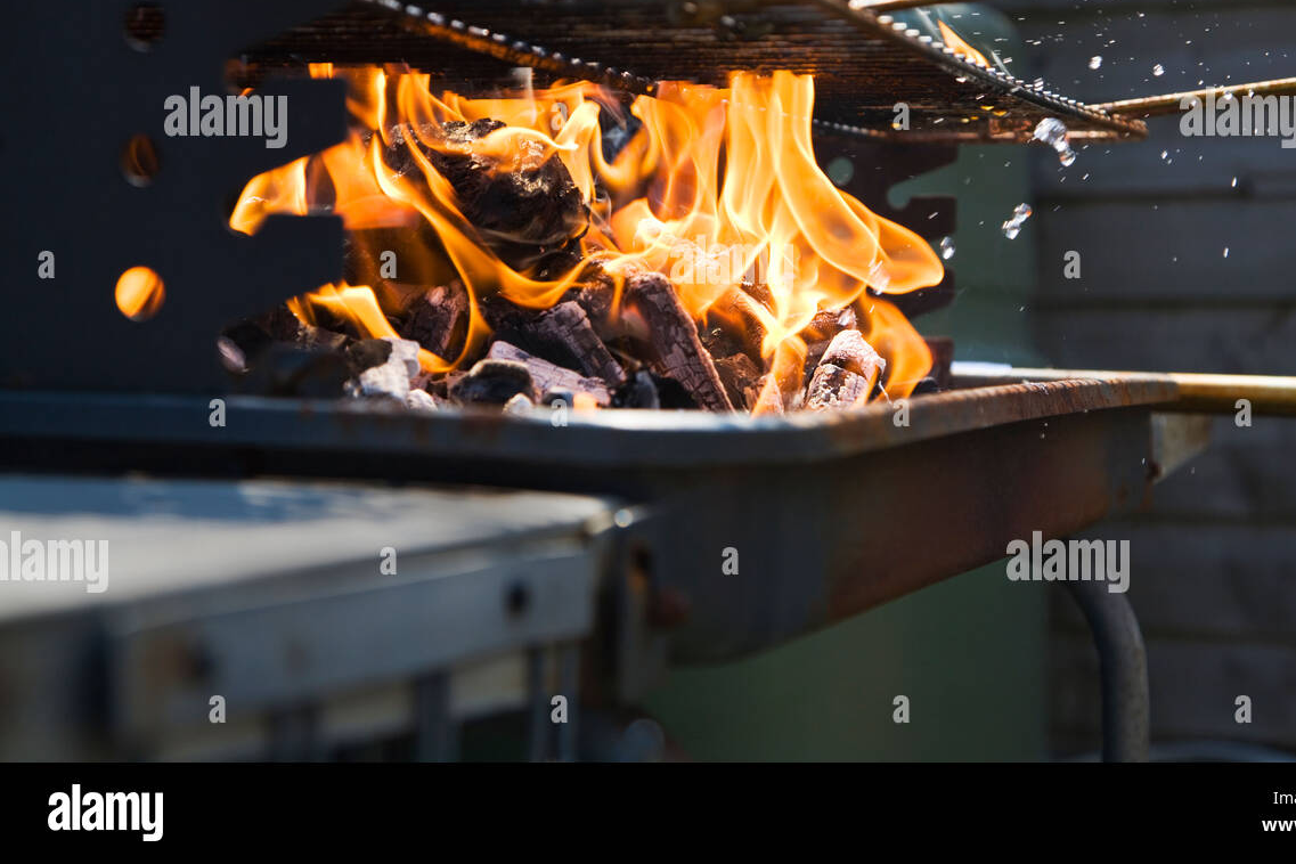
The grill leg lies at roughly 125 centimeters from the camera.
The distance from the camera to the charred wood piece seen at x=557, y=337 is 113 centimeters.
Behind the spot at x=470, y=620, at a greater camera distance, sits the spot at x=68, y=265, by 17 centimeters.
